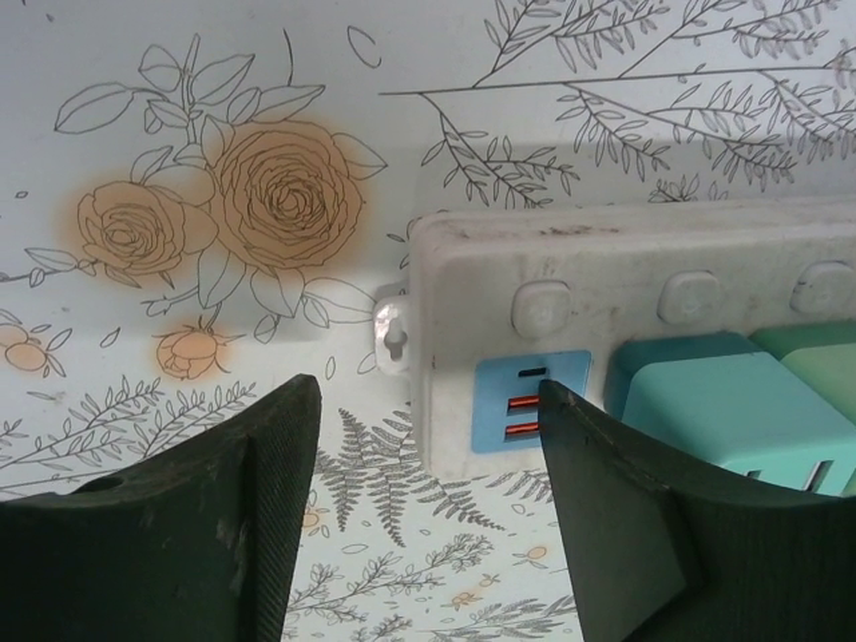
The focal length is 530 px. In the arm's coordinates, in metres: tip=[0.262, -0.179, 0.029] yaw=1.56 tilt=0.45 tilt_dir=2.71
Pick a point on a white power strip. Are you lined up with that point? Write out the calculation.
White power strip: pixel (578, 281)
Going straight down, the gripper lands at: (427, 388)
Offset right in the image ≈ 0.039 m
Offset up in the image ≈ 0.031 m
Image right, in the arm's axes = (cos(yaw), sin(yaw)) = (cos(1.56), sin(1.56)) = (0.011, 1.000)
Image up, in the arm's axes = (-sin(yaw), cos(yaw)) = (-1.000, 0.011)
Move = offset right × image right + offset up × image up = 0.039 × (0.011, 1.000) + 0.031 × (-1.000, 0.011) = (-0.031, 0.039) m
New position = tip + move = (0.262, -0.179) + (-0.031, 0.039) = (0.231, -0.140) m
Distance to move = √((-0.031)² + 0.039²) = 0.050 m
Lined up (within 0.02 m)? 0.050 ≥ 0.02, so no
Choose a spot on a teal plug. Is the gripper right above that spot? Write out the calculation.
Teal plug: pixel (777, 434)
Going straight down, the gripper lands at: (427, 388)
Offset right in the image ≈ 0.072 m
Offset up in the image ≈ 0.008 m, after correcting for the viewing angle (in raw pixels, the point is below the landing spot)
Image right, in the arm's axes = (cos(yaw), sin(yaw)) = (cos(1.56), sin(1.56)) = (0.011, 1.000)
Image up, in the arm's axes = (-sin(yaw), cos(yaw)) = (-1.000, 0.011)
Move = offset right × image right + offset up × image up = 0.072 × (0.011, 1.000) + 0.008 × (-1.000, 0.011) = (-0.007, 0.072) m
New position = tip + move = (0.262, -0.179) + (-0.007, 0.072) = (0.255, -0.107) m
Distance to move = √((-0.007)² + 0.072²) = 0.072 m
Lined up (within 0.02 m)? 0.072 ≥ 0.02, so no
